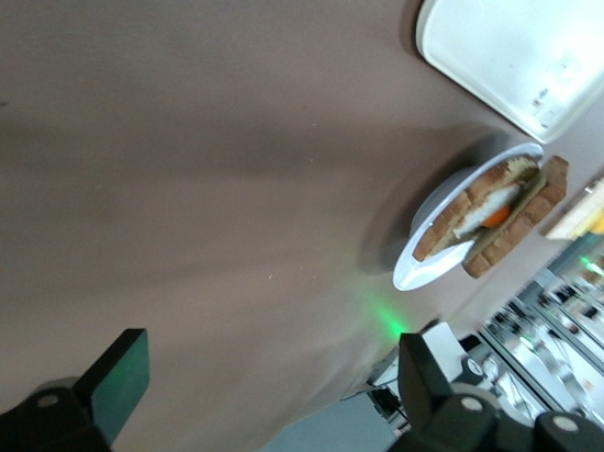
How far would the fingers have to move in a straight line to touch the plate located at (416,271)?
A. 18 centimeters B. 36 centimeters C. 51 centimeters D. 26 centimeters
B
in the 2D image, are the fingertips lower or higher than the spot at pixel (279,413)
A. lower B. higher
B
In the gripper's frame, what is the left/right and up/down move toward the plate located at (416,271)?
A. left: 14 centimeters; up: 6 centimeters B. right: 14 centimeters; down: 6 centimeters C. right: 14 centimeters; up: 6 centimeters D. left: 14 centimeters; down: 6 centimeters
B
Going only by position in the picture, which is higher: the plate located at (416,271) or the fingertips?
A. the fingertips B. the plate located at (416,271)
B
